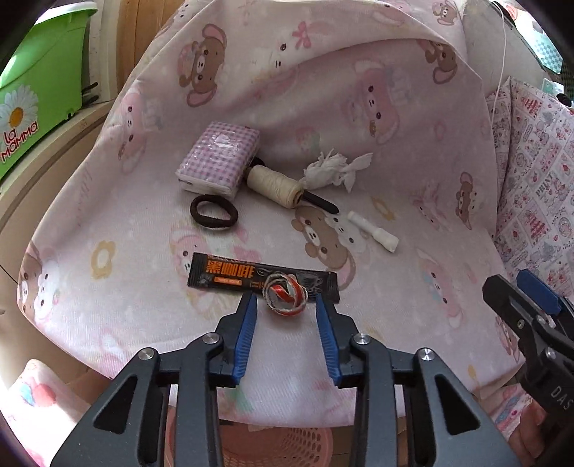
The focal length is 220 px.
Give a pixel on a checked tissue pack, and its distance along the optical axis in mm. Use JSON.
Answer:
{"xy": [219, 158], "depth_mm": 170}

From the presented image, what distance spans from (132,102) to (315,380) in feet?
0.883

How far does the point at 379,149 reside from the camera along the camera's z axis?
0.658 ft

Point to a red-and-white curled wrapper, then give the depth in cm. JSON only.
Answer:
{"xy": [285, 296], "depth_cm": 12.6}

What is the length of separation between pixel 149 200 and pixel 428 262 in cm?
27.0

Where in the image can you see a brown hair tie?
[214, 212]

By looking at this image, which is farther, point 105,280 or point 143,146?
point 143,146

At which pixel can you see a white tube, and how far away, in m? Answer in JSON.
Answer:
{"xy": [373, 232], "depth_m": 0.188}

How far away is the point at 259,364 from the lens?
0.355 ft

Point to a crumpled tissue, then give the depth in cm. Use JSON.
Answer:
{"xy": [334, 169], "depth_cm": 20.6}

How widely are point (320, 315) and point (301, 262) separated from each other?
56 mm

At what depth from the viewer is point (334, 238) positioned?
18.0 centimetres

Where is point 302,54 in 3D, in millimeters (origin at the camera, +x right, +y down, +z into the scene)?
(15, -159, 138)

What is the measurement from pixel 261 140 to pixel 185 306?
0.553 feet

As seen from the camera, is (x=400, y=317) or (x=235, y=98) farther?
(x=235, y=98)

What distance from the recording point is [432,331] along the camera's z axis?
0.137 meters

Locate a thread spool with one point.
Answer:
(274, 187)

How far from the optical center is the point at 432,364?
5.7 cm

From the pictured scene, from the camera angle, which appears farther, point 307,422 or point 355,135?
point 355,135

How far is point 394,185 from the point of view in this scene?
0.761ft

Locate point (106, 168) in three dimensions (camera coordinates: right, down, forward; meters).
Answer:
(-0.157, -0.062, 0.138)

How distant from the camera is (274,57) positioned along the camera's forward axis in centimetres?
14.7

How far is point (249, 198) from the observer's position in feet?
0.630
